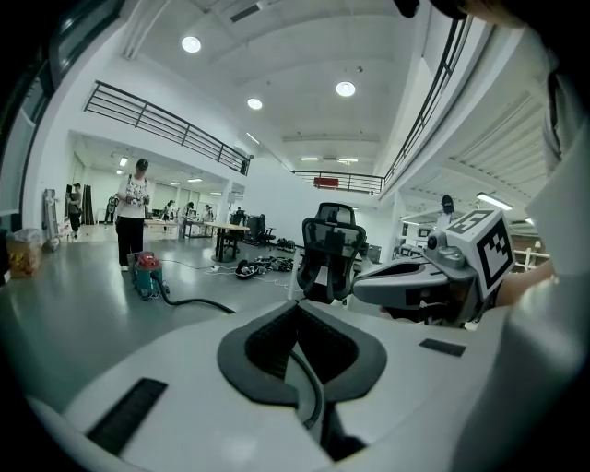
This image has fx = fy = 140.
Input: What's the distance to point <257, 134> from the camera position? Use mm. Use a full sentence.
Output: The depth of point <257, 134> is 5909 mm.
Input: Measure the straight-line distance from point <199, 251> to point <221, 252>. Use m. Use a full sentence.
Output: distance from point <199, 251> to point <221, 252> is roughly 0.920 m
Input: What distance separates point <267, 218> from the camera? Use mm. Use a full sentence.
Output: The z-distance from the camera to point <267, 218> is 5295 mm.
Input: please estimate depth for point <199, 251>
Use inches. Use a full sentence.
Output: Relative to the camera, point <199, 251> sits at a depth of 120.2 in.
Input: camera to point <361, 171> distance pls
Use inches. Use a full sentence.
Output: Along the camera's viewing axis, point <361, 171> is 316.8 in out.
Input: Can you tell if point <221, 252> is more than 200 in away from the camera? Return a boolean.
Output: false
